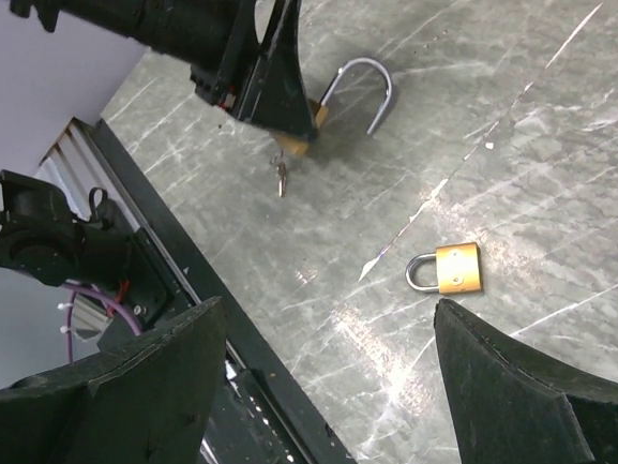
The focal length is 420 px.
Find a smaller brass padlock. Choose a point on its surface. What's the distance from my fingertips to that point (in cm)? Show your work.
Where the fingertips would meet: pixel (330, 307), depth ≈ 14.9 cm
Smaller brass padlock: pixel (457, 262), depth ≈ 31.5 cm
Ahead = object depth − fingertip depth = 31.5 − 14.9 = 16.6 cm
Right of the fingertips ≈ 8.9 cm
Down from the fingertips ≈ -1.3 cm
Straight-line distance = √(ahead² + right² + down²) = √(16.6² + 8.9² + (-1.3)²) = 18.9 cm
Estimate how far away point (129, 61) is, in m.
0.63
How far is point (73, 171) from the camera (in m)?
0.61
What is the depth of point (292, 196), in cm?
41.7
